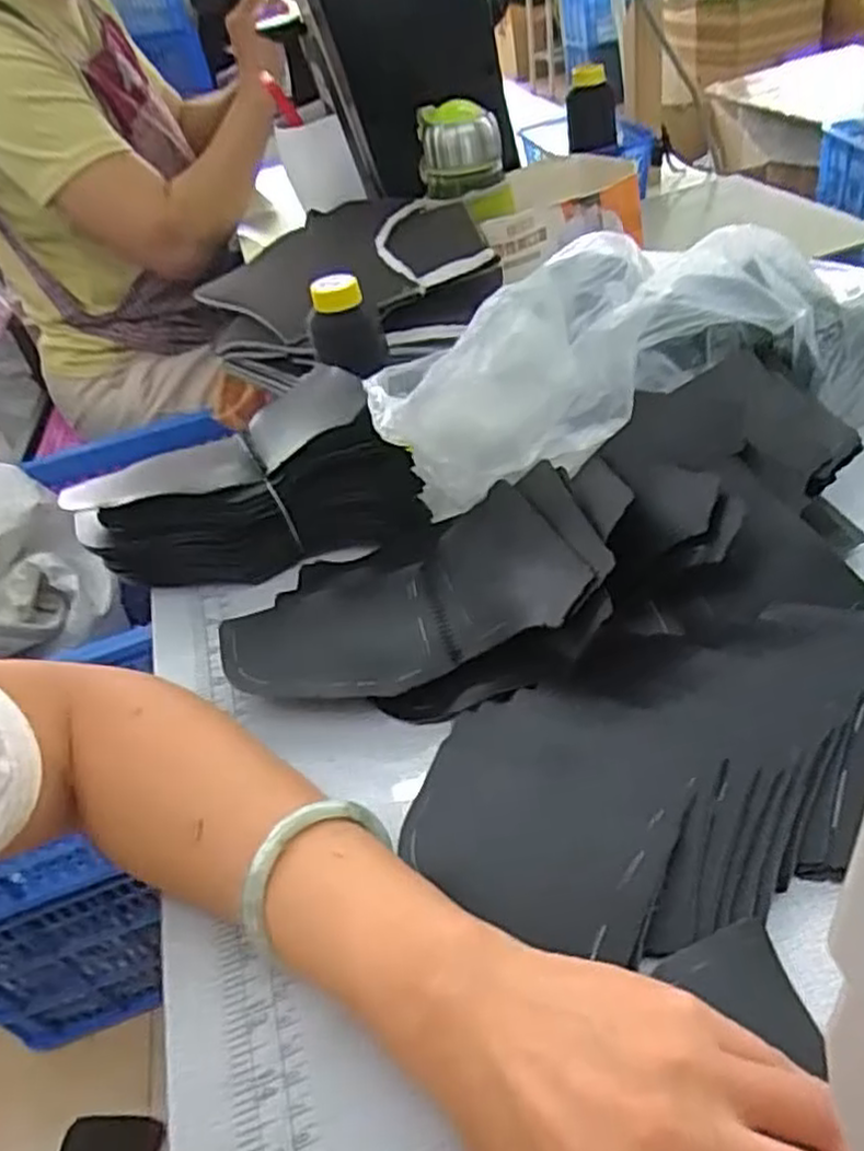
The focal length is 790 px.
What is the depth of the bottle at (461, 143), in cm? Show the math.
Opposite edges: (461, 98), (461, 196)
Real size ≈ 8.2 cm
Size in the image = 196 - 98 = 98 px
Depth = focal length * real size / size in the image = 790 * 8.2 / 98 = 66.1 cm
